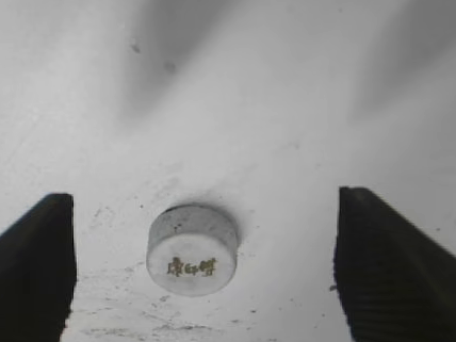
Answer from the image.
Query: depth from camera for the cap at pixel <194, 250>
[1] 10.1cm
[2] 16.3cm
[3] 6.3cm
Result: 2
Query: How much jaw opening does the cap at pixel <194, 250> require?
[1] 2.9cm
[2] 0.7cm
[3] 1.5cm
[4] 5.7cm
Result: 1
